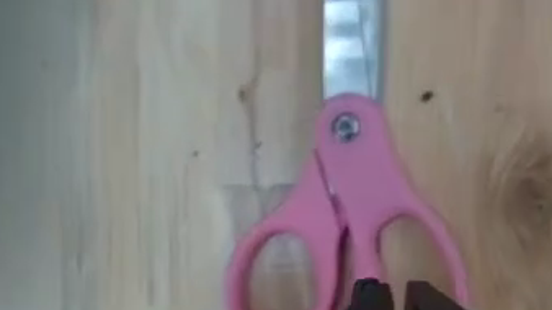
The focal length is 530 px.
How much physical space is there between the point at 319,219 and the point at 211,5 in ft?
0.213

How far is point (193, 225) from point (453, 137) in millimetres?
71

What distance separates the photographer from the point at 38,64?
16.3cm

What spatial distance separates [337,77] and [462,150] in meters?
0.036

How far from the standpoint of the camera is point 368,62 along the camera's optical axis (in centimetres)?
13.3

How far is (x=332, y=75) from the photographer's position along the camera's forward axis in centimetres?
13.5

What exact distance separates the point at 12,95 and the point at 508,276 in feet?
0.473

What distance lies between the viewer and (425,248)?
0.124 metres

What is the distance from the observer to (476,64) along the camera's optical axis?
0.126 meters

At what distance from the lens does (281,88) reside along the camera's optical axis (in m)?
0.140

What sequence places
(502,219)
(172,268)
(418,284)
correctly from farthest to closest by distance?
(172,268) > (502,219) > (418,284)

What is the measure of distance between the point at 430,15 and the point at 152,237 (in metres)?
0.092

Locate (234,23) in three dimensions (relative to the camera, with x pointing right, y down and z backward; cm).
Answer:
(-1.0, -3.4, -14.7)

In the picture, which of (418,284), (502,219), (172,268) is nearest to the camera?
(418,284)

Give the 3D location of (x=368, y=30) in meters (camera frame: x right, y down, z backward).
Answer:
(0.024, -0.031, -0.134)

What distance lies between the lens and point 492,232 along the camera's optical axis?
120mm

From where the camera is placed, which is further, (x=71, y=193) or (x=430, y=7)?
(x=71, y=193)

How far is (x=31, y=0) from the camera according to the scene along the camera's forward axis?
0.544 feet

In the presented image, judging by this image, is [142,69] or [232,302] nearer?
[232,302]

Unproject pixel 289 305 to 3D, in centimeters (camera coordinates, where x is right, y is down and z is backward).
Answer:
(0.4, 3.8, -13.2)

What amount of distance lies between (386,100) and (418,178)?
0.021m

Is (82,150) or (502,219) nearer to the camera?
(502,219)

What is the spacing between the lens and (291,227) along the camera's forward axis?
0.130m
